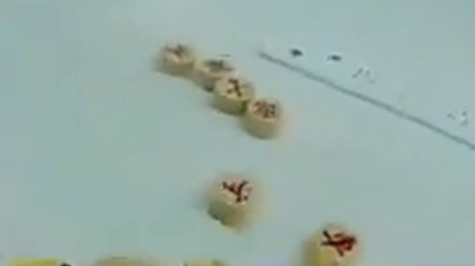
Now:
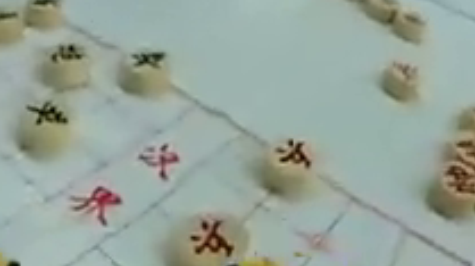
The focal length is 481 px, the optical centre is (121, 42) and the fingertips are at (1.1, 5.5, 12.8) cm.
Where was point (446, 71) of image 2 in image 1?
[299, 180]
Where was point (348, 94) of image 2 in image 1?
[163, 225]
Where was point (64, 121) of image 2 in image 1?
out of view
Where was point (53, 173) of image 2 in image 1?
out of view
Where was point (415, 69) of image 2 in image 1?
[253, 185]
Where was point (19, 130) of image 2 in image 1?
out of view
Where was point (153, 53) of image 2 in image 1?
out of view
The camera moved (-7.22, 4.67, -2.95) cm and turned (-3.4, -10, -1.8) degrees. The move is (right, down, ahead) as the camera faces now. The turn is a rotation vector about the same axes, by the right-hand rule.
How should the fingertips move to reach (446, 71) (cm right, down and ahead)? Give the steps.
In image 1: (299, 180)
Lens distortion: large, but it mostly cancels out here
With the camera's turn undone = (299, 180) rotated by (3.4, 10, 1.8) degrees = (394, 167)
Parallax in y = 167 − 71 = 96 px
Pixels from centre = 167 − 42 = 125 px
Depth = (focal length × move down − pixels from centre × move ahead) / parallax = (481 × 4.67 − 125 × (-2.95)) / 96 = (2246.27 − (-368.75)) / 96 = 2615.02 / 96 = 27.2 cm
Right of the camera ≈ 22.1 cm
Down from the camera ≈ 2.0 cm
From the fingertips = (right, down, depth) − fingertips = (22.1, 2.0, 27.2) − (1.1, 5.5, 12.8) = (21.0, -3.5, 14.4) cm
Between the fingers? no
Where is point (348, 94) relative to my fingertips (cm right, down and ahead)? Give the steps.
In image 1: (163, 225)
Lens distortion: too large to triangulate
Depth ≈ 24.8 cm
Right of the camera ≈ 12.8 cm
Down from the camera ≈ 2.9 cm
From the fingertips = (right, down, depth) − fingertips = (12.8, 2.9, 24.8) − (1.1, 5.5, 12.8) = (11.7, -2.6, 12.0) cm
Between the fingers? no
